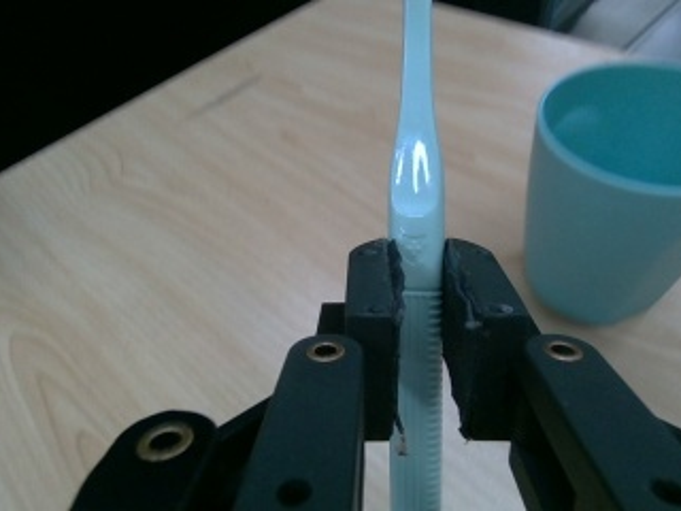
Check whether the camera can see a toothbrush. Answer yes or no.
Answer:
yes
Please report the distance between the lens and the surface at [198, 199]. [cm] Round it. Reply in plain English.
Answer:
It's roughly 34 centimetres from the lens.
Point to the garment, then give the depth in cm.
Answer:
I don't see the garment anywhere in the frame.
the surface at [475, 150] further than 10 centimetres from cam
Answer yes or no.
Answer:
yes
